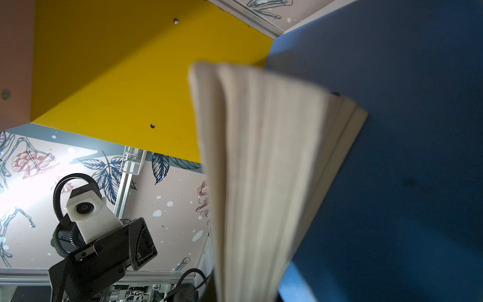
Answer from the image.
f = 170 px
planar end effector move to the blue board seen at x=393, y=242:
Right: 7 cm, up: 2 cm
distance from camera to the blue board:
7 cm
